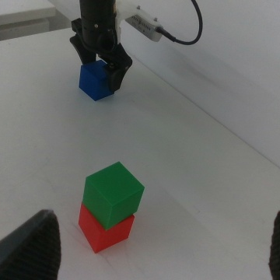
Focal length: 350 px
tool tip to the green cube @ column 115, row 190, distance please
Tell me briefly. roughly 291 mm
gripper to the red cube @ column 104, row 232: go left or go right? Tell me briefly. left
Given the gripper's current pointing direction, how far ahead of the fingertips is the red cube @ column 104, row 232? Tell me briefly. About 268 mm, forward only.
